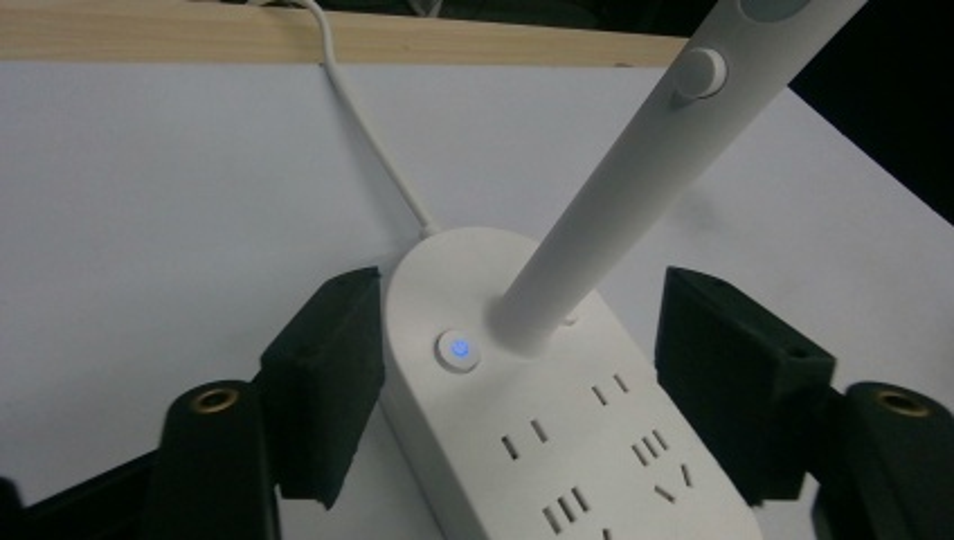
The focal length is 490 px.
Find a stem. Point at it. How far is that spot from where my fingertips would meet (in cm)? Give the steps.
Where the fingertips would meet: at (518, 302), depth: about 11.4 cm
Stem: at (608, 214), depth: about 12.9 cm
Forward = object depth - fingertip depth = 12.9 - 11.4 = 1.5 cm
Right of the fingertips: about 2.5 cm
Down from the fingertips: about -2.2 cm
Distance = sqrt(forward^2 + right^2 + down^2) = sqrt(1.5^2 + 2.5^2 + (-2.2)^2) = 3.7 cm
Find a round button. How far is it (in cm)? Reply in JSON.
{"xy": [457, 352], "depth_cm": 16.8}
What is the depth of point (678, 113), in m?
0.11
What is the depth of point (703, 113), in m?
0.10
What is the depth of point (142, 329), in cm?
16.6
